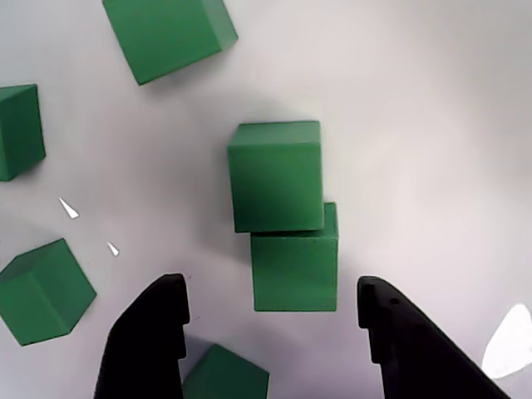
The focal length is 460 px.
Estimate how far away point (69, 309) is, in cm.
11.3
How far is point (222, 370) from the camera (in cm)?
13.3
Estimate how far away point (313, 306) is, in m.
0.11
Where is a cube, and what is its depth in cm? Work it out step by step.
Location: (296, 266)
Edges: (252, 257), (337, 257)
Apparent size = 337 - 252 = 85 px
Actual size: about 2.0 cm
Distance from the camera = focal length * actual size / apparent size = 460 * 2.0 / 85 = 10.8 cm
